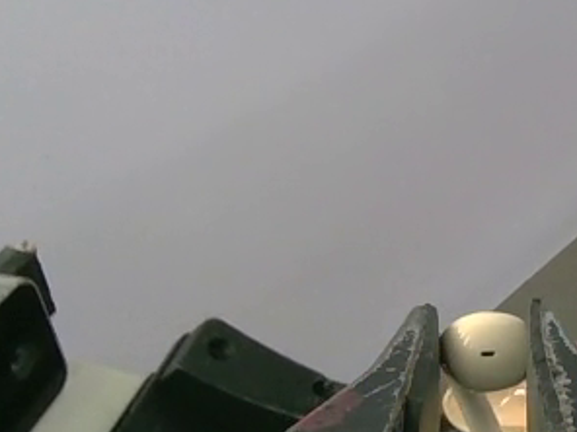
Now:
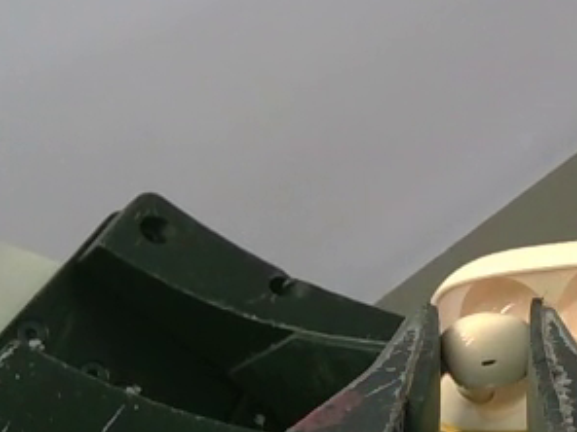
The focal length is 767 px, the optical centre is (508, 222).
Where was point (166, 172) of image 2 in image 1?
[205, 277]
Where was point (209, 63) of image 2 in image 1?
[240, 175]
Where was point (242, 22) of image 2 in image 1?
[268, 136]
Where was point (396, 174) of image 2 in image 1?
[417, 261]
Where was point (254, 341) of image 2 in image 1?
out of view
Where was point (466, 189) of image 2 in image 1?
[485, 270]
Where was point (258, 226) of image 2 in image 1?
[291, 320]
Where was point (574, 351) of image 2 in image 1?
on the gripper
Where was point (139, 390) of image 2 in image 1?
out of view
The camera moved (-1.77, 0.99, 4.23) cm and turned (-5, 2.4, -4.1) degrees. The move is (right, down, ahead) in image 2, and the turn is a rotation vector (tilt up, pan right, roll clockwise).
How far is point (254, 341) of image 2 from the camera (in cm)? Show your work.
Same point in image 1: out of view, so can't triangulate
Depth by eye ≈ 17.7 cm
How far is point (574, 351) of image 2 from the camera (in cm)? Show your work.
Same point in image 1: it moves with the camera, so can't triangulate
Depth by eye ≈ 11.8 cm
